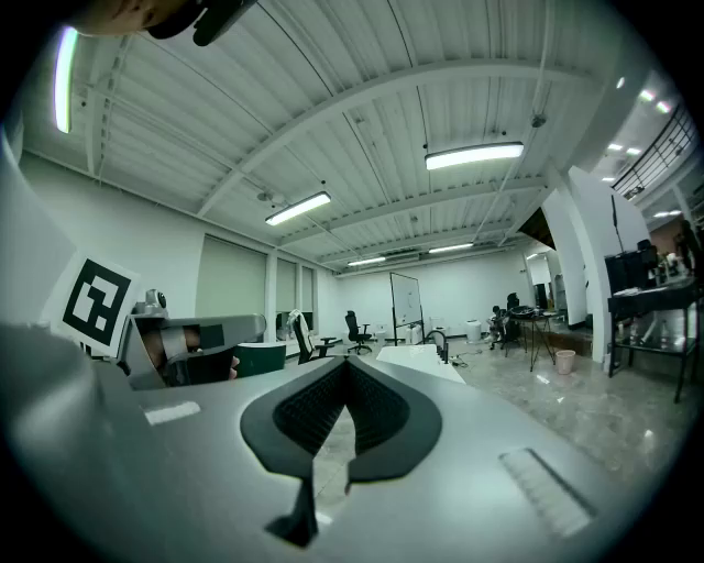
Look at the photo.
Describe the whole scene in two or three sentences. A wide fisheye view looks out over a gripper into a large, bright room with pale walls and a shiny floor. Office chairs, a board on a stand and some tables with equipment are spread around the room. Long light fixtures hang beneath a white ribbed ceiling with curved beams.
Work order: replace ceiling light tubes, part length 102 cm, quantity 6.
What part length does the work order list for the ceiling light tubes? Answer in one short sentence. The listed part length is 102 cm.
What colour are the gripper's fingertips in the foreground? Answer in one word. Black
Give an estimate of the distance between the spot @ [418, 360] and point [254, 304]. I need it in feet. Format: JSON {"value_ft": 11.0}
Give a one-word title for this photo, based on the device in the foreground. Gripper
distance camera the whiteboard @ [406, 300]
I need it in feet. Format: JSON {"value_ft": 9.2}
